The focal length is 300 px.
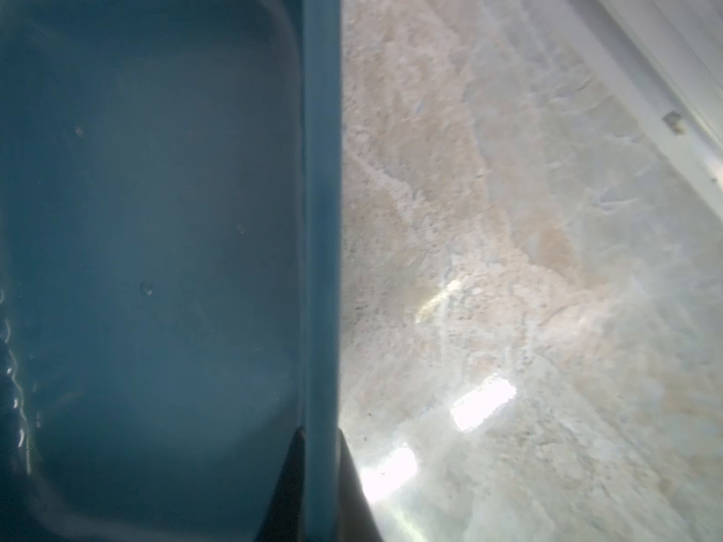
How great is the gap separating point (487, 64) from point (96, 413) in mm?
203

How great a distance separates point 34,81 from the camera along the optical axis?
102 mm

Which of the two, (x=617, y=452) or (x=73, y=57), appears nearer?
(x=73, y=57)

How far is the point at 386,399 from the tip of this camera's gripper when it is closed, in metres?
0.041

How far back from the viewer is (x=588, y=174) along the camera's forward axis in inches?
4.62

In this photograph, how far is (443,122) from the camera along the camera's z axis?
0.113 metres

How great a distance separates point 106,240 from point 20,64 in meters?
0.073

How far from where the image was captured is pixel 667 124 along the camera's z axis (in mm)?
117

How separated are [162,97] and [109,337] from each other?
9.4 centimetres

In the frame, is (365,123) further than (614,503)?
No

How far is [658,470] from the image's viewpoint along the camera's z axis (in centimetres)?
13.2

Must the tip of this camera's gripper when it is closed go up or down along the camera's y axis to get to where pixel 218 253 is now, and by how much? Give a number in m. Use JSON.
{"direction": "up", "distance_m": 0.057}

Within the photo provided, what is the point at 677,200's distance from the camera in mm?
119

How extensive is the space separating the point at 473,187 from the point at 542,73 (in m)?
0.040

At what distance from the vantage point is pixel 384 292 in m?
0.121

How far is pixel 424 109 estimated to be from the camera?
11.3 centimetres

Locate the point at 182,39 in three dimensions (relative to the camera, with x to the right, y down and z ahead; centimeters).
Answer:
(-6.4, -7.8, 10.1)

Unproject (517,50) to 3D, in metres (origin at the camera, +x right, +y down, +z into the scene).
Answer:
(0.052, -0.070, 0.112)

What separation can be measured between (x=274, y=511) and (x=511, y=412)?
101 mm

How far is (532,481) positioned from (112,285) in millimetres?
186

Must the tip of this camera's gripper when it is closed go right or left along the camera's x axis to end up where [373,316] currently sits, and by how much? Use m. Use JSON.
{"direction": "right", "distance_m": 0.018}

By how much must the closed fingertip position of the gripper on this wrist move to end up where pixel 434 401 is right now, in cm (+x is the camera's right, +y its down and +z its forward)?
(4.3, -0.2, 3.4)

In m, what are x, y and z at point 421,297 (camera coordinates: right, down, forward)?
(0.022, 0.010, 0.121)

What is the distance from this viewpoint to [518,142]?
4.54 inches
